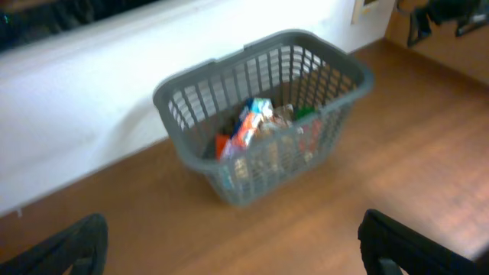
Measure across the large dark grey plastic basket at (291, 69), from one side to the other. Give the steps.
True size ~ 35.2 cm
Opposite edges: (243, 50), (303, 170)
Size in pixels = sqrt((303 - 243)**2 + (170 - 50)**2) = 134 px
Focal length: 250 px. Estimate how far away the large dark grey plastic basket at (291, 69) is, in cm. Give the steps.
Depth = focal length * true size / size in pixels = 250 * 35.2 / 134 = 65.7 cm
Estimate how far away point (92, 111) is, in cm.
66.9
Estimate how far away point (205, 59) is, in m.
0.73
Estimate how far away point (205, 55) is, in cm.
72.8
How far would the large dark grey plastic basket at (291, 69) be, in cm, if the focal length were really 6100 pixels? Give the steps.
Depth = focal length * true size / size in pixels = 6100 * 35.2 / 134 = 1602.4 cm
